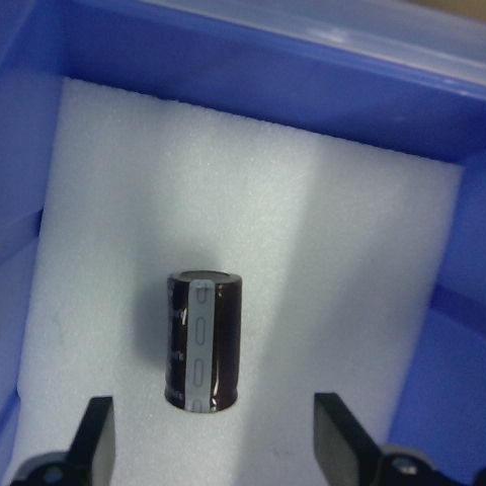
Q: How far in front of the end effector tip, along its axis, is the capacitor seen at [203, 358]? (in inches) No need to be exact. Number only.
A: 1
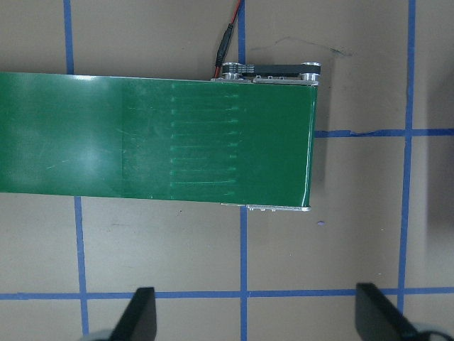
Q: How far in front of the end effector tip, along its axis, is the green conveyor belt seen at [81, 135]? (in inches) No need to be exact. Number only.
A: 10
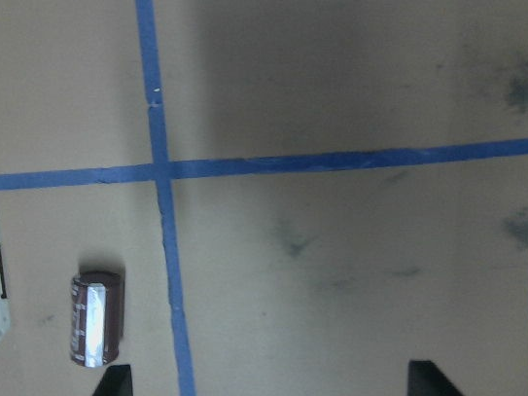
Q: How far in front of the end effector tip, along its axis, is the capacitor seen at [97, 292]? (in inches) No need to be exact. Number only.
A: 4
